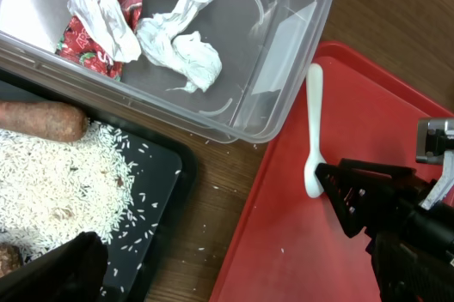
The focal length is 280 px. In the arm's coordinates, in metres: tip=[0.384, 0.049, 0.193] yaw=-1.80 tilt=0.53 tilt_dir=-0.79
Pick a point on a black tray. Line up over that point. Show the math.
Black tray: at (165, 170)
Where the gripper would land: (181, 178)
Offset right in the picture ~ -0.016 m
Offset up in the picture ~ 0.008 m
Picture right, in the arm's axes = (cos(yaw), sin(yaw)) = (cos(-1.80), sin(-1.80)) = (-0.227, -0.974)
Picture up, in the arm's axes = (-sin(yaw), cos(yaw)) = (0.974, -0.227)
Move = offset right * picture right + offset up * picture up = -0.016 * (-0.227, -0.974) + 0.008 * (0.974, -0.227) = (0.011, 0.014) m
Target = tip + move = (0.384, 0.049) + (0.011, 0.014) = (0.395, 0.063) m
Distance to move = sqrt(0.011**2 + 0.014**2) = 0.018 m
Lined up already (within 0.02 m)? 0.018 < 0.02, so yes
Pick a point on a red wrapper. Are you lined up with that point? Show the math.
Red wrapper: at (79, 49)
Where the gripper would land: (181, 178)
Offset right in the picture ~ -0.091 m
Offset up in the picture ~ 0.118 m
Picture right, in the arm's axes = (cos(yaw), sin(yaw)) = (cos(-1.80), sin(-1.80)) = (-0.227, -0.974)
Picture up, in the arm's axes = (-sin(yaw), cos(yaw)) = (0.974, -0.227)
Move = offset right * picture right + offset up * picture up = -0.091 * (-0.227, -0.974) + 0.118 * (0.974, -0.227) = (0.136, 0.062) m
Target = tip + move = (0.384, 0.049) + (0.136, 0.062) = (0.520, 0.111) m
Distance to move = sqrt(0.136**2 + 0.062**2) = 0.149 m
Lined up (within 0.02 m)? 0.149 >= 0.02, so no
